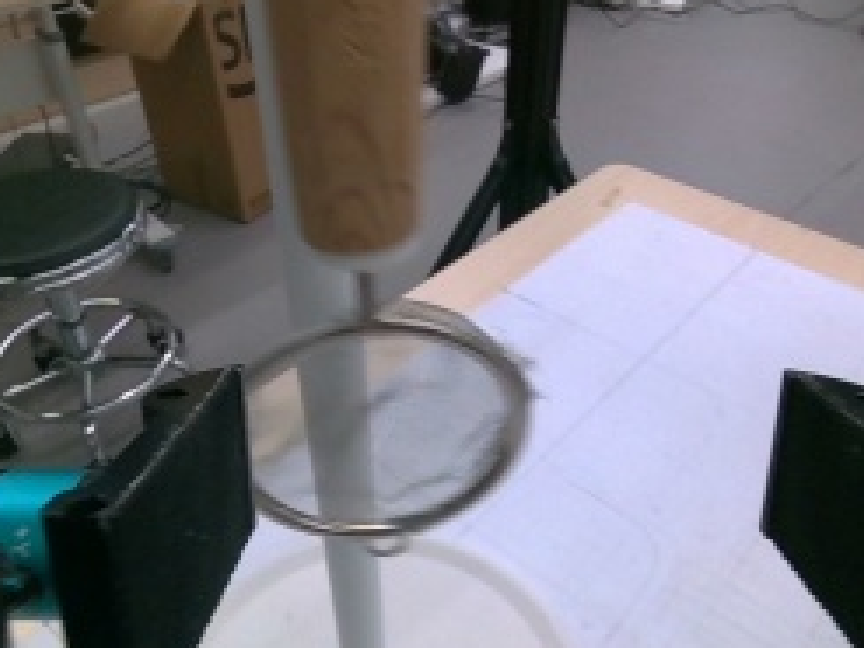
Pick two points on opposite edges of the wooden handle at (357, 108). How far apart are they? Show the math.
Real size ≈ 2.8 cm
Endpoints: (281, 108), (418, 108)
Apparent size = 418 − 281 = 137 px
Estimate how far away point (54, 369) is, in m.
1.47
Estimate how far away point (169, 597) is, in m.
0.08
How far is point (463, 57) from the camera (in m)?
2.45
